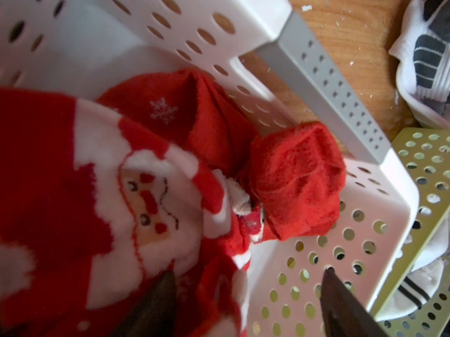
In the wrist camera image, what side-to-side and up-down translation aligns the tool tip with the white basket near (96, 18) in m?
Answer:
0.069 meters left and 0.098 meters up, roughly.
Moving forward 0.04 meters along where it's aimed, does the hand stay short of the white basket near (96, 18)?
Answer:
yes
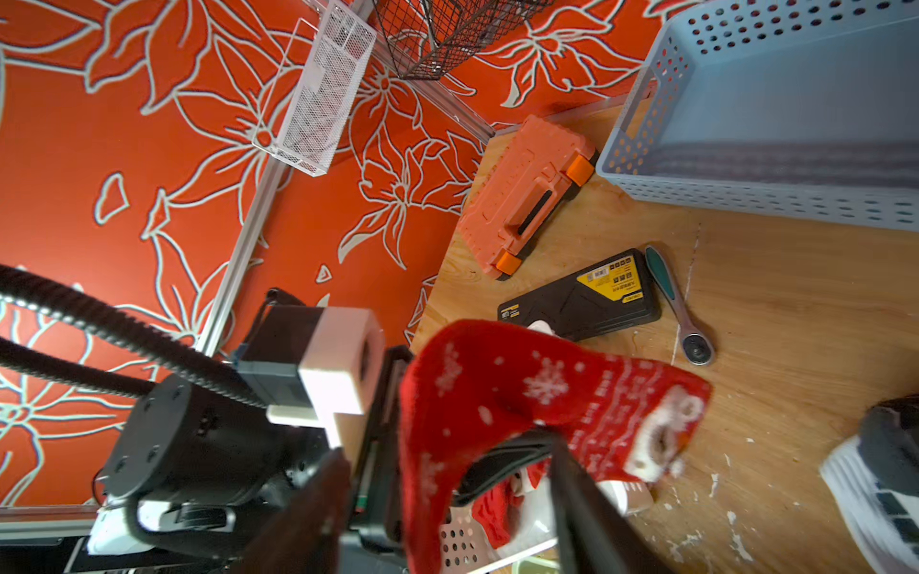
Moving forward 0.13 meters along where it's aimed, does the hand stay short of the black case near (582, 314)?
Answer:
yes
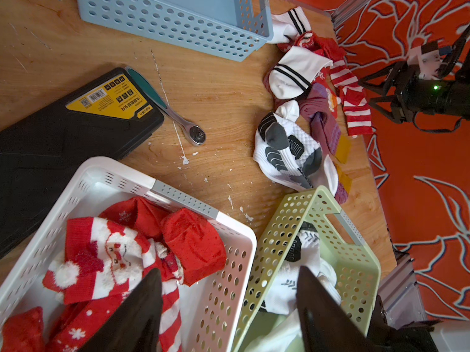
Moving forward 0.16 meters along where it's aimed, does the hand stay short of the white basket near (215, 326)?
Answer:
no
